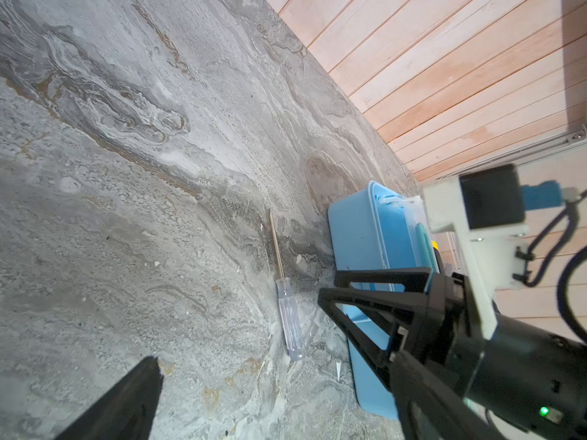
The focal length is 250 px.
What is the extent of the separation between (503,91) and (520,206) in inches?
25.06

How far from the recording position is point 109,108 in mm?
177

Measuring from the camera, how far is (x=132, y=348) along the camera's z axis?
0.491ft

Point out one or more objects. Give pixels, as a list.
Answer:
- clear-handled screwdriver [290, 322]

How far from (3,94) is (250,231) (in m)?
0.19

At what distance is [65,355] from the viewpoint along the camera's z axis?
126 millimetres

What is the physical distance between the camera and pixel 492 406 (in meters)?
0.15

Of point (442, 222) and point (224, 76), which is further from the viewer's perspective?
point (224, 76)

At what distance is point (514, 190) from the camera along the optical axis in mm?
143

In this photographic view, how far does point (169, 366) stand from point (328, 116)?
419 mm

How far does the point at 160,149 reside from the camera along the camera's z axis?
199mm

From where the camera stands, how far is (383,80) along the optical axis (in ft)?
1.86

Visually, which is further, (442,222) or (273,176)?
(273,176)

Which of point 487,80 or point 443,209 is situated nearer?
point 443,209

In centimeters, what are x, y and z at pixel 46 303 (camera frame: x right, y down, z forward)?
(-13.8, 4.3, 12.5)

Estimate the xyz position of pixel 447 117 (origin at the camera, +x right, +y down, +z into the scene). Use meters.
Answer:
(0.382, -0.240, 0.660)

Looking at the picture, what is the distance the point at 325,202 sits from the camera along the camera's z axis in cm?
36.7

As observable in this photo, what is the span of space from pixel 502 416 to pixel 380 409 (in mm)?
160
